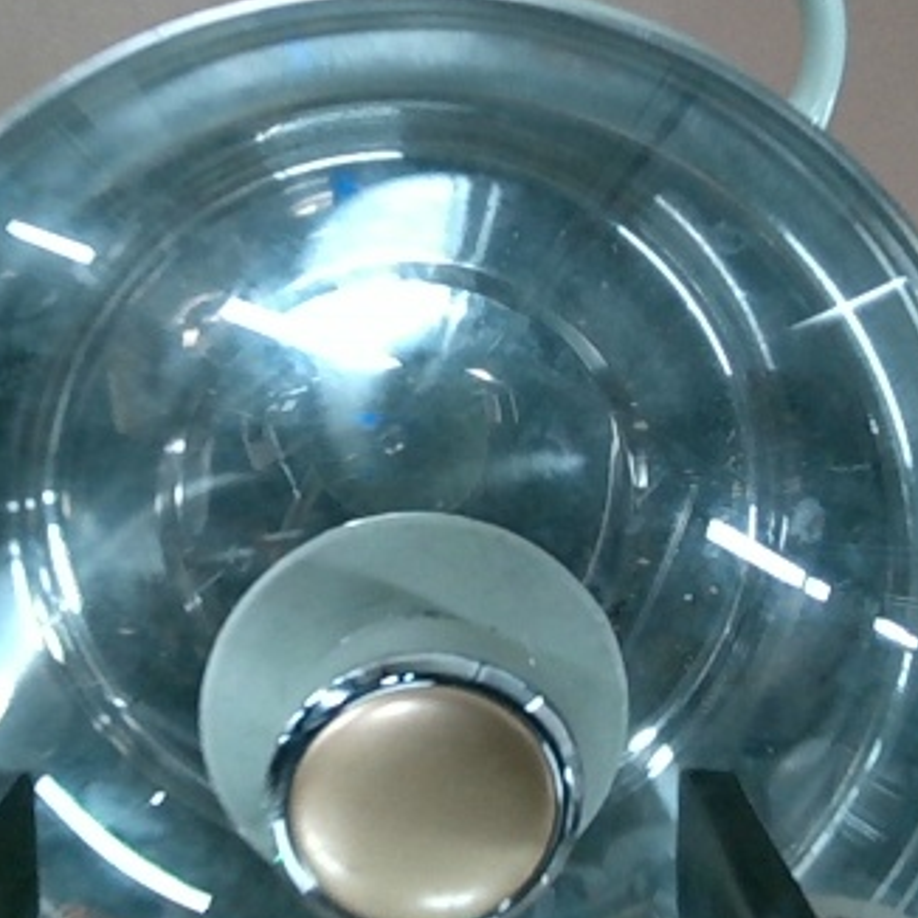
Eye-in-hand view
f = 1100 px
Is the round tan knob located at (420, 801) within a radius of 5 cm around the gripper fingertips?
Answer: yep
